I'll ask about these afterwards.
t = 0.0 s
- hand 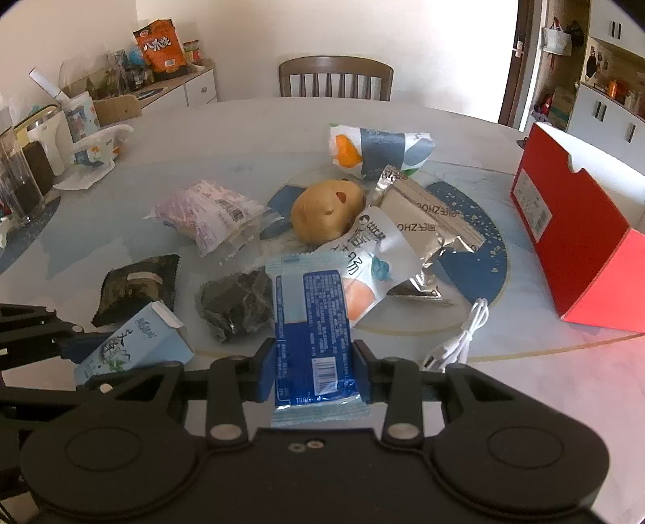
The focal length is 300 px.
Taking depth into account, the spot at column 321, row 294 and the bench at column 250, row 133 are thirty-eight centimetres apart.
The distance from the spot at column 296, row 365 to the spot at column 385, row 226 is eleven centimetres.
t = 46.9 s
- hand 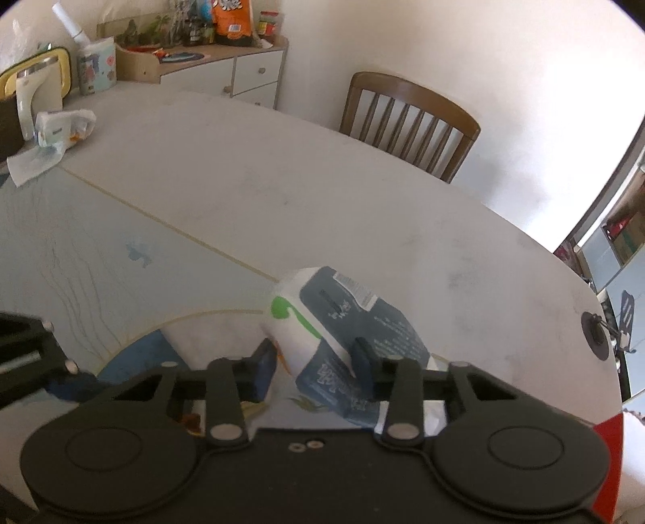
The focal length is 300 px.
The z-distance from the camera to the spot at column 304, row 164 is thirty-five centimetres.
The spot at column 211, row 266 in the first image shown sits twenty-four centimetres from the camera.
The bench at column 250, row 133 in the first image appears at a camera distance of forty-three centimetres.
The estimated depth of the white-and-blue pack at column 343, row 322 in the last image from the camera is thirteen centimetres.
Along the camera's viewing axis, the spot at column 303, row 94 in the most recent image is ninety-eight centimetres out.
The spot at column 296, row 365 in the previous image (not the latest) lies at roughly fourteen centimetres from the camera.
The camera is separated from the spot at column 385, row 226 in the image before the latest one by twenty centimetres.
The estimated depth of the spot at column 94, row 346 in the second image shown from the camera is sixteen centimetres.
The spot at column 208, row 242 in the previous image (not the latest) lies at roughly twenty-two centimetres from the camera.
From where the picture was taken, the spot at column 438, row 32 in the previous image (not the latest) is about eighty-two centimetres away.
